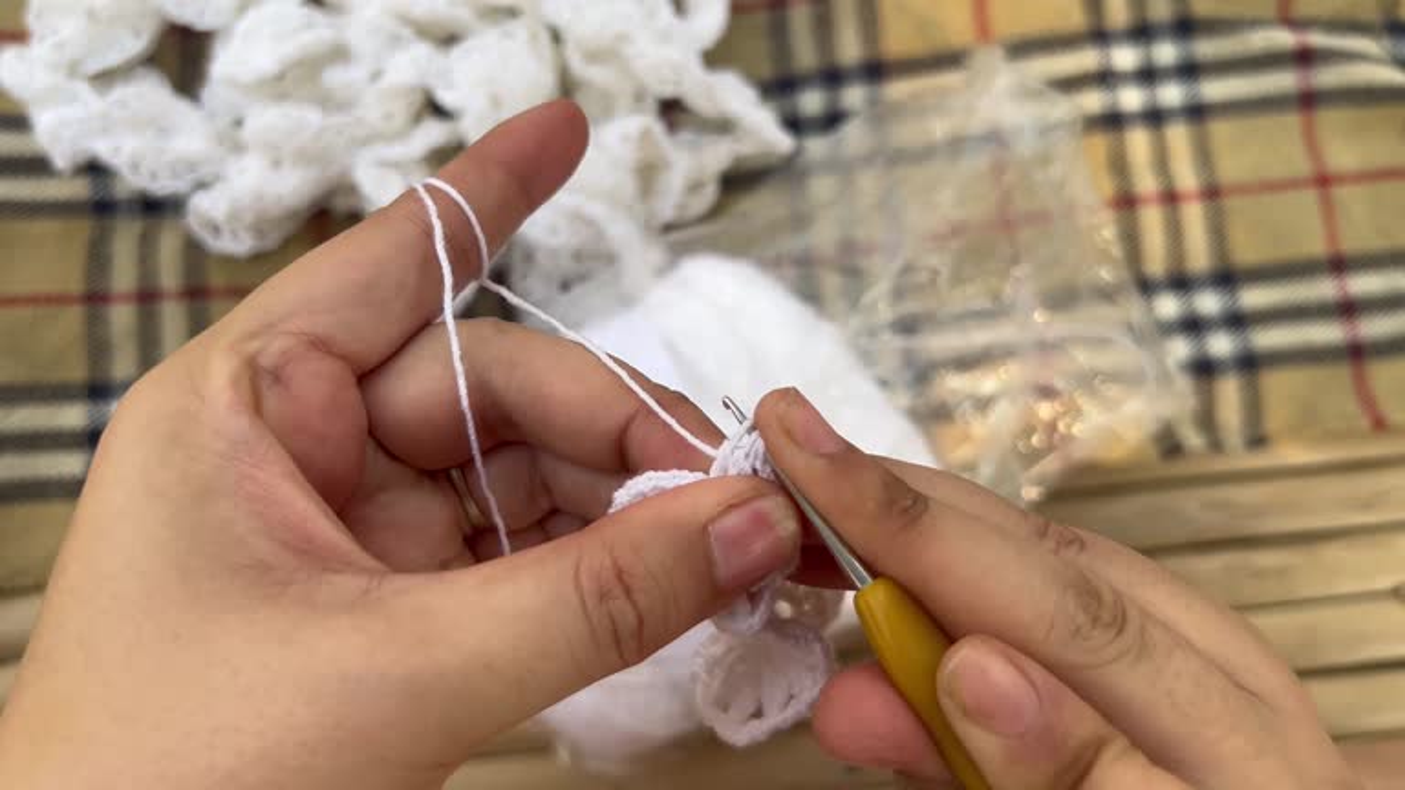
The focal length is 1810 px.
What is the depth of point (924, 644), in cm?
36.0
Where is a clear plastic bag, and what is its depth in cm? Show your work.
Location: (972, 277)
Endpoints: (825, 138), (1144, 448)
Size in pixels = √((1144 - 825)² + (448 - 138)²) = 445 px
Real size ≈ 14.0 cm
Distance from the camera = focal length · real size / size in pixels = 1810 · 14.0 / 445 = 56.9 cm
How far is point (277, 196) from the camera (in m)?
0.531
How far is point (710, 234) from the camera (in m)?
0.572
